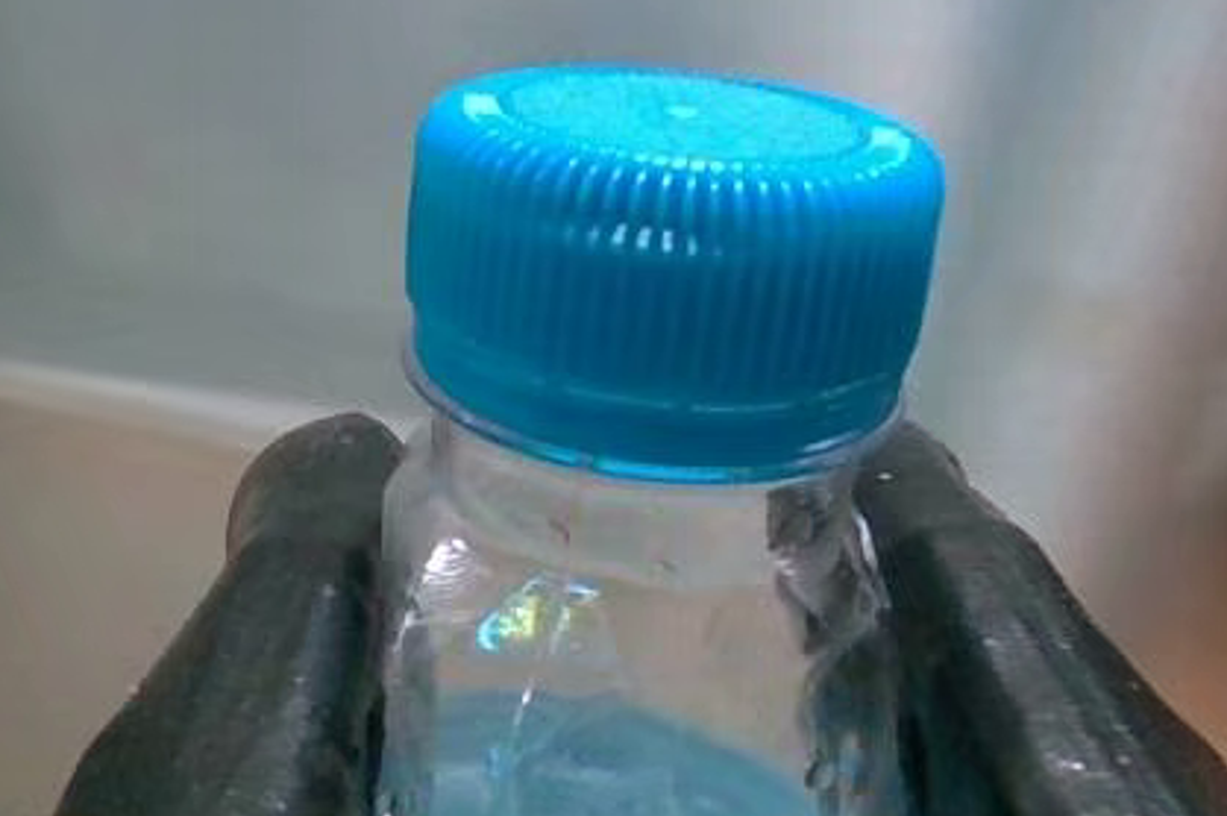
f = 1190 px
Question: Find the true width of the blue cap near (670, 271). Reply in plain English.
Answer: I'd estimate 3.0 cm.

Question: How far off is the blue cap near (670, 271) from whoever took this picture? Reply in plain English.
Answer: 6.0 cm, roughly.

